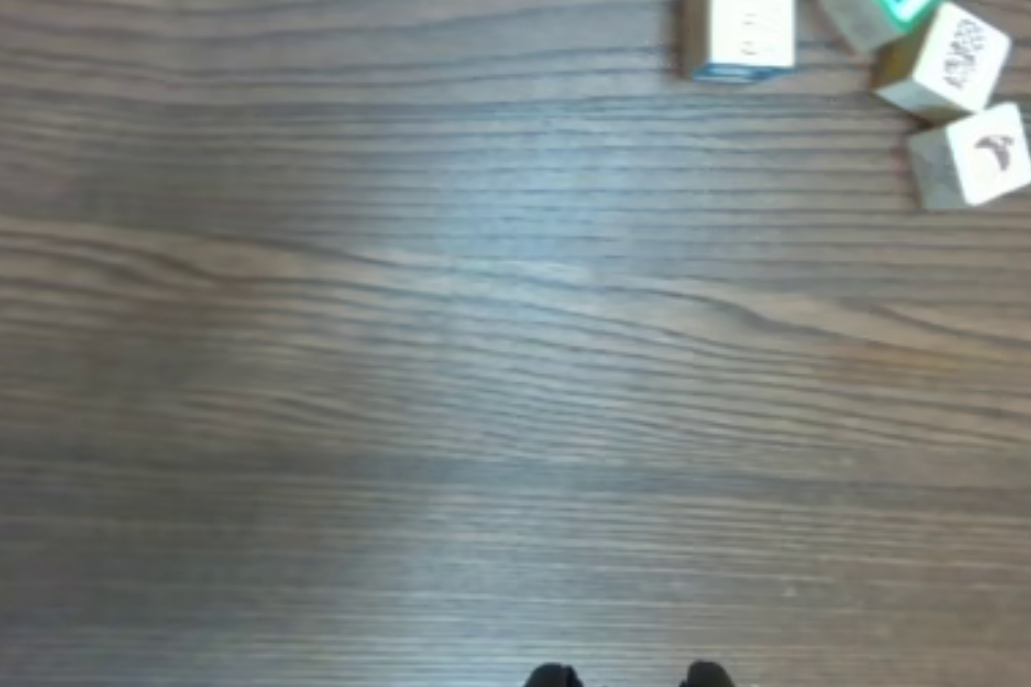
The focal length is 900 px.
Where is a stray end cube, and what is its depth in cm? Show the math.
Location: (743, 1)
Endpoints: (685, 26), (793, 26)
Size in pixels = 793 - 685 = 108 px
Actual size ≈ 3.6 cm
Distance = focal length × actual size / size in pixels = 900 × 3.6 / 108 = 30.0 cm
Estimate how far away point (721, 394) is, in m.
0.347
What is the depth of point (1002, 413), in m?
0.380
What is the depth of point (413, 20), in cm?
30.1
